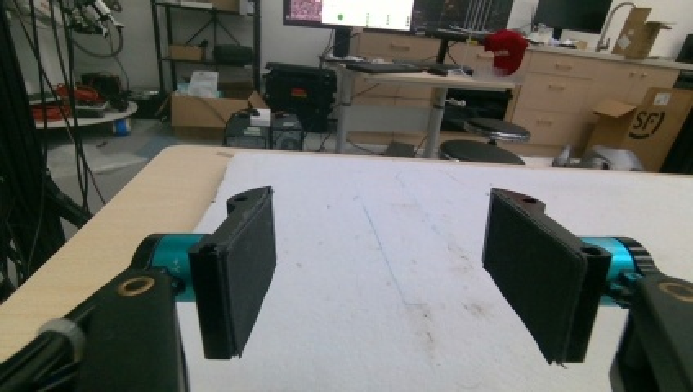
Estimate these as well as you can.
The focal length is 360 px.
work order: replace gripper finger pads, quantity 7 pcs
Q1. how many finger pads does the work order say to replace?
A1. the work order says to replace 7 pcs.

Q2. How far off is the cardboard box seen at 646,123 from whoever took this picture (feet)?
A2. 8 feet

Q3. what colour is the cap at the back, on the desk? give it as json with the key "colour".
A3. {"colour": "red"}

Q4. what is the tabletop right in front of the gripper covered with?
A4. a white sheet is lying on the tabletop in front of the gripper.

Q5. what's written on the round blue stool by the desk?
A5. the stool's seat is black, not blue

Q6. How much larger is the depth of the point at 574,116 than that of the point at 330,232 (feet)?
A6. 8 feet

